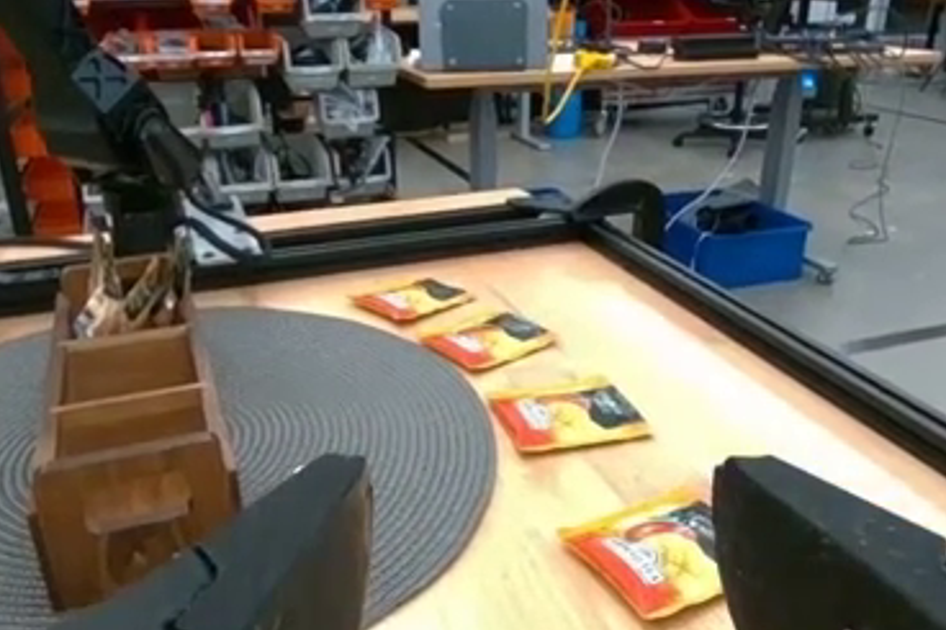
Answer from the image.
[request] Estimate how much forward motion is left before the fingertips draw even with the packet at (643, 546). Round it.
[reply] 8 inches
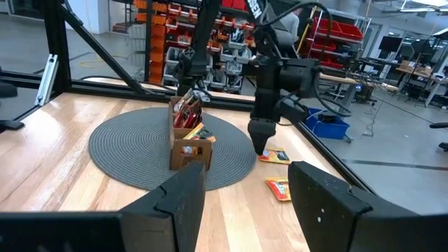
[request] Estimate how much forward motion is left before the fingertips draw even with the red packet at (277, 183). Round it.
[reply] 11 inches
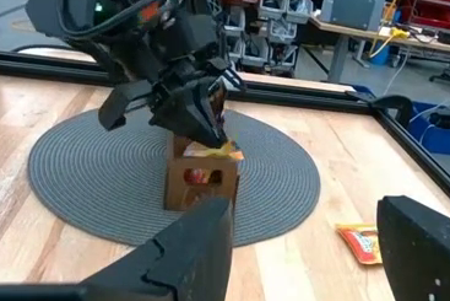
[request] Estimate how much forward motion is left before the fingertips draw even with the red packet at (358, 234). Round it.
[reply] 11 inches
